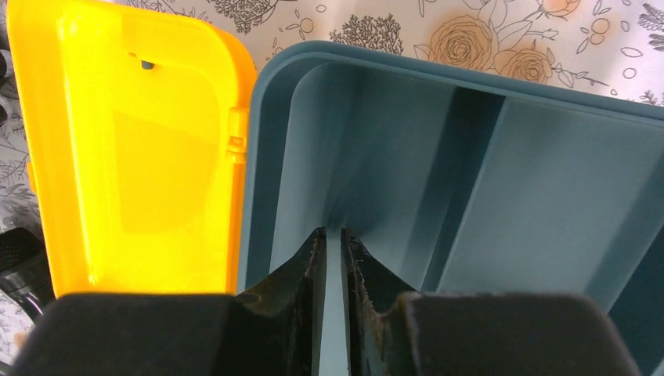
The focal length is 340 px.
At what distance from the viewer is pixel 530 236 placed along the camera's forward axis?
13.4 centimetres

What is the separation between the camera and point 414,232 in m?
0.144

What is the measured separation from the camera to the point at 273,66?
0.108 meters

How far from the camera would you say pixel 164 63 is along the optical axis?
15.3cm

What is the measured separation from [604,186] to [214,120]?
0.527 ft

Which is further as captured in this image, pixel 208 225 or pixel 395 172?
pixel 208 225

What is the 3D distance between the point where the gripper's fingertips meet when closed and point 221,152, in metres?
0.062

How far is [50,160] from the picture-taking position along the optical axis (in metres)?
0.212

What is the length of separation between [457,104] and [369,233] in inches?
2.49

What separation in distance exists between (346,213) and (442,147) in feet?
0.156

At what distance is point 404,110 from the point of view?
0.129m

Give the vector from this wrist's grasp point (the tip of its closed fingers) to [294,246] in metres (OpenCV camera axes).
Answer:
(-0.018, 0.006, 0.004)

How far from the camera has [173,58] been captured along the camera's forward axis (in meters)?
0.151

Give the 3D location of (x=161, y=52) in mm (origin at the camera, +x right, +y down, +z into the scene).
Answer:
(-79, -64, 153)

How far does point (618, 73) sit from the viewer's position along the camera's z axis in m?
0.194

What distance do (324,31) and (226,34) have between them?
0.101 m

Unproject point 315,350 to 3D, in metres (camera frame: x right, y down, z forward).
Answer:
(-0.006, 0.049, 0.103)

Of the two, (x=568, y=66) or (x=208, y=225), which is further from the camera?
(x=568, y=66)

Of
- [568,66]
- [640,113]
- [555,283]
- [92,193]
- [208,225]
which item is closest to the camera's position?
[640,113]

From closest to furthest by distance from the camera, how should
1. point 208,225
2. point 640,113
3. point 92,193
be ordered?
point 640,113 → point 208,225 → point 92,193

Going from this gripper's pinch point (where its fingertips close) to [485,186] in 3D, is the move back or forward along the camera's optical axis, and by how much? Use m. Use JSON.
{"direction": "back", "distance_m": 0.019}

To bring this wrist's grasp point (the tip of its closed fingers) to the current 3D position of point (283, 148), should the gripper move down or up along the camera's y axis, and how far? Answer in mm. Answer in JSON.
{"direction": "up", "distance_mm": 36}

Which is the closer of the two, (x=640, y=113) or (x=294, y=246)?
(x=640, y=113)

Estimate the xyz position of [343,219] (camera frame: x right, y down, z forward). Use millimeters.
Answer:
(4, 12, 147)

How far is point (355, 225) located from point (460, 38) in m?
0.139

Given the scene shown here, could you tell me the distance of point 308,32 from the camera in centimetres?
22.1

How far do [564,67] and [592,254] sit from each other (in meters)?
0.124
